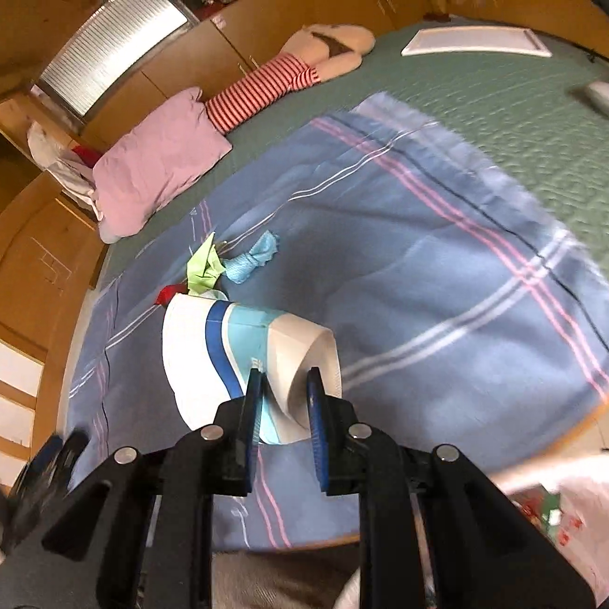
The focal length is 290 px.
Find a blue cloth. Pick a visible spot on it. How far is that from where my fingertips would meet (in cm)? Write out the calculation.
Where the fingertips would meet: pixel (290, 383), depth ≈ 12.9 cm
Blue cloth: pixel (240, 267), depth ≈ 40.0 cm
Ahead = object depth − fingertip depth = 40.0 − 12.9 = 27.1 cm
Right of the fingertips ≈ -6.9 cm
Down from the fingertips ≈ -8.7 cm
Straight-line distance = √(ahead² + right² + down²) = √(27.1² + (-6.9)² + (-8.7)²) = 29.3 cm
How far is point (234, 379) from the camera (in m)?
0.132
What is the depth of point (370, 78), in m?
0.590
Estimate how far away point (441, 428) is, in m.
0.194
